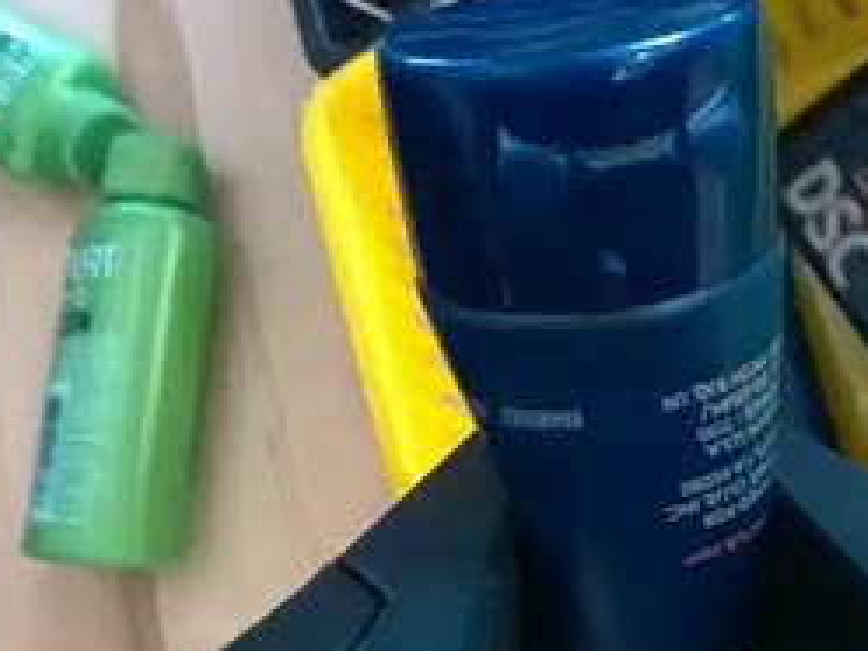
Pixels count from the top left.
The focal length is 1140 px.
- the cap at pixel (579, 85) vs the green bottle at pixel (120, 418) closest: the cap
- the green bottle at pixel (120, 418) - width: 1.3 inches
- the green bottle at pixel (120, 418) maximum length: 3.8 inches
